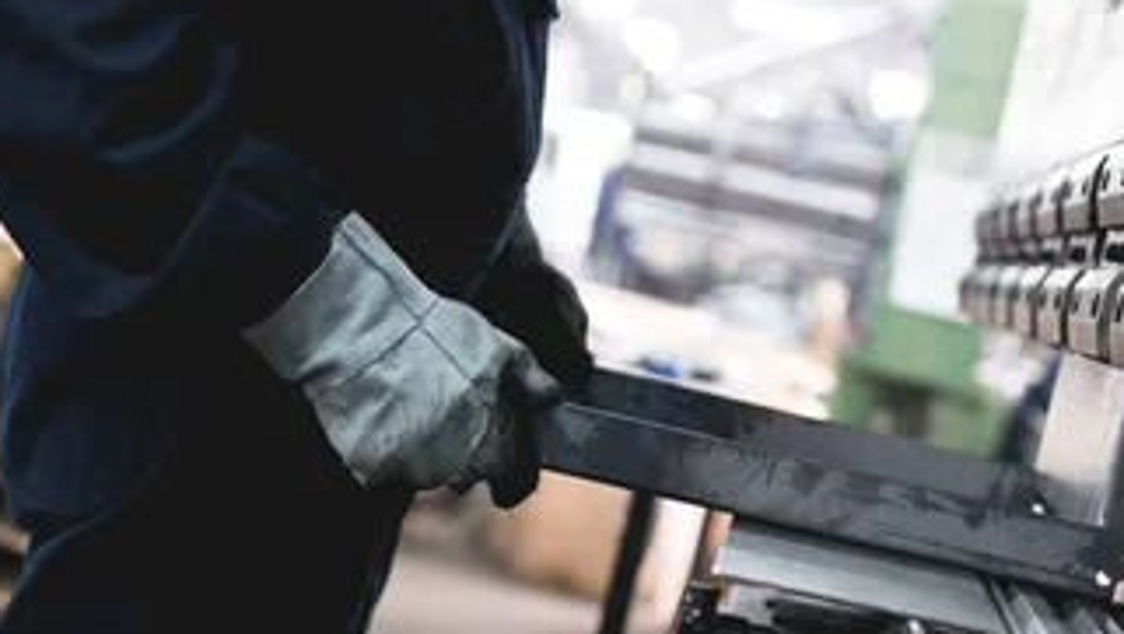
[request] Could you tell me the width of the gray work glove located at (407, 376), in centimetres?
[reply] 12.3 cm
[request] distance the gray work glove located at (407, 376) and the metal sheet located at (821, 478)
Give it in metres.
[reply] 0.266 m
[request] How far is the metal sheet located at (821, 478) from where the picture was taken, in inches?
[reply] 52.4 in
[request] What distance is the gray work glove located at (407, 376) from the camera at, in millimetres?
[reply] 1368 mm
